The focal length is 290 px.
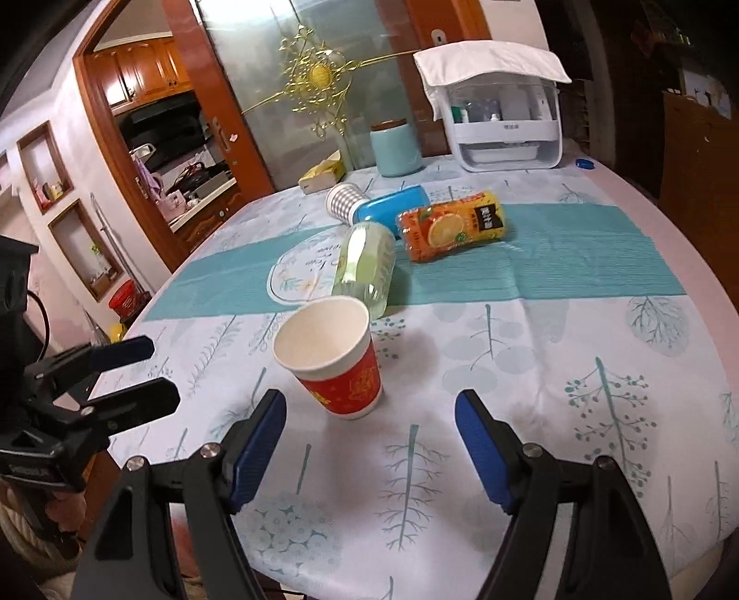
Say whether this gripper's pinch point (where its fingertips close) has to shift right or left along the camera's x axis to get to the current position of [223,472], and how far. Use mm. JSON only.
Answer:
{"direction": "left", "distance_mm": 46}

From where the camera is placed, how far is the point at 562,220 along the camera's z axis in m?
0.323

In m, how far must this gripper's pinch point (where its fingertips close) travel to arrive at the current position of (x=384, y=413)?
0.095

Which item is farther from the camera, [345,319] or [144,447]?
[144,447]

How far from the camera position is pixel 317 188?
0.697 metres

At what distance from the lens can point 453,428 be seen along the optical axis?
189 millimetres

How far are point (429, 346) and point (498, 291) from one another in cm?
9.6

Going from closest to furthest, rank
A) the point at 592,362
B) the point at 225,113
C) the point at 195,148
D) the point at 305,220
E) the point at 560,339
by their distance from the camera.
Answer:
the point at 592,362 < the point at 560,339 < the point at 305,220 < the point at 225,113 < the point at 195,148

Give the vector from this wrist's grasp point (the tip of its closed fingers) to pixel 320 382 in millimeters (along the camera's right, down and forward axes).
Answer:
(-33, 4, 45)

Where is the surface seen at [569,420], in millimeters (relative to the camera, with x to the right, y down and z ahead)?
(146, 75, 159)

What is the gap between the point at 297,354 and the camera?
18.6 cm

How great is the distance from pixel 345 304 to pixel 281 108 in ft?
2.767

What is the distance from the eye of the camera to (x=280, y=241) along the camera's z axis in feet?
1.707

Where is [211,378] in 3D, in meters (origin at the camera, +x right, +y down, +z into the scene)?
(-0.194, 0.073, 0.300)

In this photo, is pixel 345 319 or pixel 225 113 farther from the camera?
pixel 225 113

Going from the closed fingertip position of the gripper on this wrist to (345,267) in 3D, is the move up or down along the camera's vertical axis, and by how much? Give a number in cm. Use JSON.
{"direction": "up", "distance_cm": 8.6}

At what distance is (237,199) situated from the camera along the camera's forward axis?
1.746 m

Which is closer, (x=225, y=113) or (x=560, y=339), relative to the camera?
(x=560, y=339)

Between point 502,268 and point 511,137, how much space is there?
1.165 feet

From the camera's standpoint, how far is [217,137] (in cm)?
75.6

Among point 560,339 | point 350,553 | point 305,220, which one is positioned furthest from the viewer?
point 305,220

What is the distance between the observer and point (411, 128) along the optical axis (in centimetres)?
55.0

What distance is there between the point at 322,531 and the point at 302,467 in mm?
56

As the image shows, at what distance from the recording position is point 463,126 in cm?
44.1

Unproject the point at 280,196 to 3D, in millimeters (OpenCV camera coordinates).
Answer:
(-285, -386, 804)

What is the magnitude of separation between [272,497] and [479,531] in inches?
6.10

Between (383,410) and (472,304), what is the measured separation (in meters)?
0.136
